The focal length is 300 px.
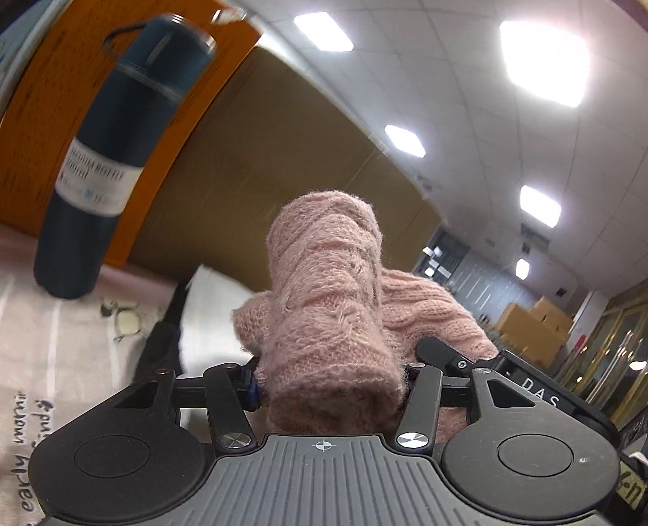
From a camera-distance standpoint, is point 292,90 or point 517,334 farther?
point 517,334

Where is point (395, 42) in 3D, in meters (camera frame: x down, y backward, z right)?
(-2.164, -2.095, 0.639)

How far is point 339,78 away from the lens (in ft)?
11.459

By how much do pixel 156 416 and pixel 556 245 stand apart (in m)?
4.909

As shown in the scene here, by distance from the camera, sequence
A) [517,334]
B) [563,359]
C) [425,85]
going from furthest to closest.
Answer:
1. [563,359]
2. [425,85]
3. [517,334]

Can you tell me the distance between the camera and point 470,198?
459.3 centimetres

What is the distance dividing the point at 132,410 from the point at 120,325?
16.0cm

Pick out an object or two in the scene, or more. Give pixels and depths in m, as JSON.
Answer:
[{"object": "dark bottle", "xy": [118, 162], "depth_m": 0.153}]

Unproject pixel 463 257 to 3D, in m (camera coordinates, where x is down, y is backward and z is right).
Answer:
(-0.397, -5.403, 2.651)

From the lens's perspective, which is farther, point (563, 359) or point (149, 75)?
point (563, 359)

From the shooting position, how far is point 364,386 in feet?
0.285

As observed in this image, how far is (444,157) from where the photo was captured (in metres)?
3.908

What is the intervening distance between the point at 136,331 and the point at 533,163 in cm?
338.3

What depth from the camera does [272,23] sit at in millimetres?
2713

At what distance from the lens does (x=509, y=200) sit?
139.42 inches

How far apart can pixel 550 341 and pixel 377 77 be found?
3.229 meters

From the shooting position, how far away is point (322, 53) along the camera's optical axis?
301.5 centimetres

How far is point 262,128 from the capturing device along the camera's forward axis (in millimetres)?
274
